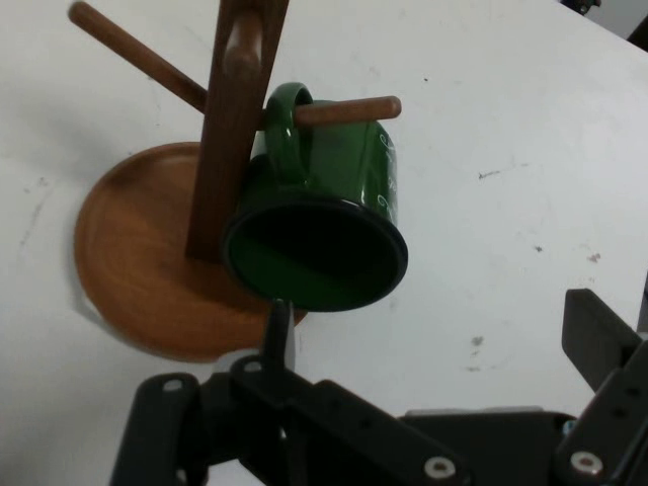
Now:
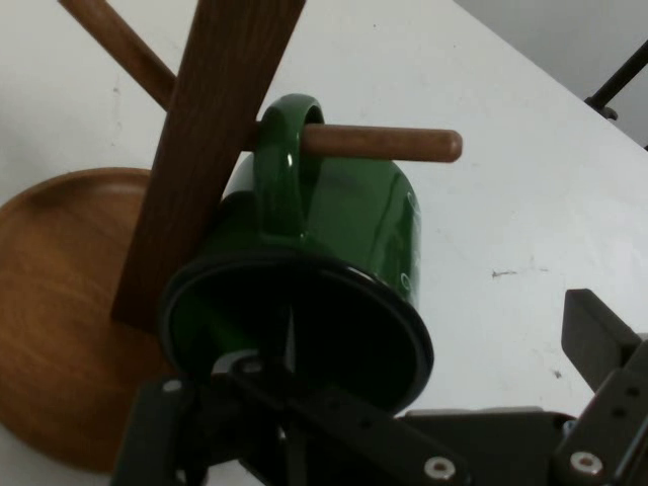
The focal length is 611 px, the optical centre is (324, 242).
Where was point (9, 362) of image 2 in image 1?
[124, 296]
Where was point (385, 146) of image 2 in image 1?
[349, 114]
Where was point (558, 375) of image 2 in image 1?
[539, 249]
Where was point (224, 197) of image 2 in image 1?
[251, 159]
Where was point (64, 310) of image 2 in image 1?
[152, 256]
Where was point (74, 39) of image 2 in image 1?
hidden
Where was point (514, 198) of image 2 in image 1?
[495, 107]
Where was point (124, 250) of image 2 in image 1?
[183, 206]
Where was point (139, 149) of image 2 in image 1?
[178, 125]
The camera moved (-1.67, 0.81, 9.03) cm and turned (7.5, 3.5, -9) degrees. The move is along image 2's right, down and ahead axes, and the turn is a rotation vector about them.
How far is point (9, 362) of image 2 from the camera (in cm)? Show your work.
Match in image 1: (124, 296)
Lens distortion: small
Without the rotation = (124, 296) rotated by (-7.5, -3.5, 9) degrees = (65, 343)
Parallax in x = 65 - 9 = 56 px
Pixels from centre = 65 - 324 = -259 px
Depth = (focal length * move right - pixels from centre * move ahead) / parallax = (611 * (-1.67) - (-259) * 9.03) / 56 = (-1020.37 - (-2338.77)) / 56 = 1318.4 / 56 = 23.5 cm
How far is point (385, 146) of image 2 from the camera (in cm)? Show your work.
Match in image 1: (349, 114)
Lens distortion: small
Without the rotation = (349, 114) rotated by (-7.5, -3.5, 9) degrees = (325, 198)
Parallax in x = 325 - 385 = -60 px
Pixels from centre = 325 - 324 = 1 px
Depth = (focal length * move right - pixels from centre * move ahead) / parallax = (611 * (-1.67) - 1 * 9.03) / (-60) = (-1020.37 - 9.03) / (-60) = -1029.4 / (-60) = 17.2 cm
